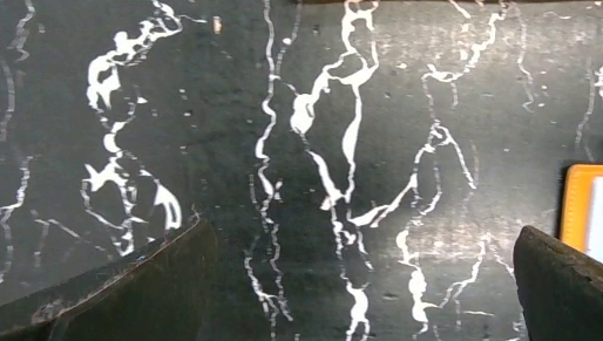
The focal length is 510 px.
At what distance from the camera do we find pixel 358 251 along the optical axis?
27.3cm

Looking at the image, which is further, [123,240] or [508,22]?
[123,240]

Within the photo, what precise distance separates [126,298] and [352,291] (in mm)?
190

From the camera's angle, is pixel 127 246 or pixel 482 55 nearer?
pixel 482 55

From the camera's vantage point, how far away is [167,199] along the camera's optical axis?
28.4 cm

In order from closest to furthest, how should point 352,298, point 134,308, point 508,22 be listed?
1. point 134,308
2. point 508,22
3. point 352,298

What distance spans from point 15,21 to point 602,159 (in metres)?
0.317

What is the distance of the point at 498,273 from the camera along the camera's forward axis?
265 mm

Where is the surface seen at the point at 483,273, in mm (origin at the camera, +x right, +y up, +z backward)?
(100, -56, -266)

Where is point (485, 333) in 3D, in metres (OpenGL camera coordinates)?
(0.102, -0.091, -0.269)

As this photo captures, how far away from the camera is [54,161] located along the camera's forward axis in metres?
0.289

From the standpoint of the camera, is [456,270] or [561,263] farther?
[456,270]

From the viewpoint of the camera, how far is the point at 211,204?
28.1 centimetres

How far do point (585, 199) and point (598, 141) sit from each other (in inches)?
1.28

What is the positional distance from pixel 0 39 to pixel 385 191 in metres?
0.217

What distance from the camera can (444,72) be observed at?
0.258 m

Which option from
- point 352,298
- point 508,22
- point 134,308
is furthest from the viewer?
point 352,298

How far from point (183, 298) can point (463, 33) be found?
0.197 m

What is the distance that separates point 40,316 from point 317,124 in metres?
0.196

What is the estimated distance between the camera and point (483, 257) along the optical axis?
265 mm

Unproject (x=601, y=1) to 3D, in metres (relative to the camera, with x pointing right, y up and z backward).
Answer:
(0.154, 0.088, -0.243)

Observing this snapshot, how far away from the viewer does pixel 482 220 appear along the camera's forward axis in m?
0.263

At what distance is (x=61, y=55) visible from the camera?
0.928 feet
